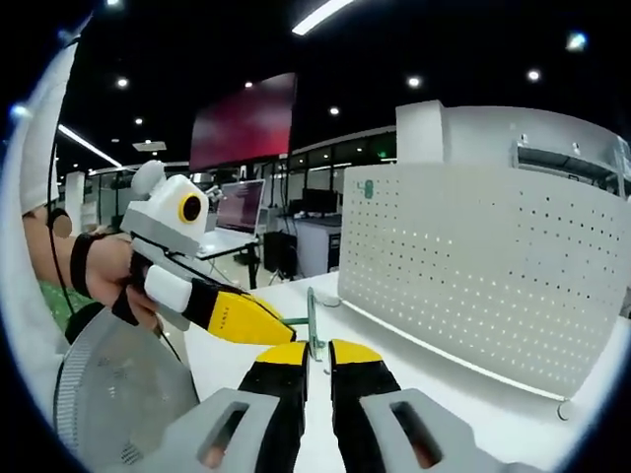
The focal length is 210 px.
1. Which object, point (x=331, y=248) or the mounting plate seen at (x=483, y=261), has more distance to the camera?
point (x=331, y=248)
2. Depth check: which is nearer the camera, point (x=383, y=151) or point (x=482, y=236)?
point (x=482, y=236)
3. How far from the camera would you say point (x=318, y=155) is? I need it in cm. Leave out the unit.
469.2
4. Work out which of point (x=408, y=375) and point (x=191, y=263) is closer to the camera.
point (x=191, y=263)
5. Please tell me the depth of point (x=407, y=296) as seen from the camera. I need it in cm. Leave out the unit.
40.4
6. Give me the direct distance from point (x=407, y=296) to point (x=482, y=236). I need it in cm. Leave out the unit.
20.1
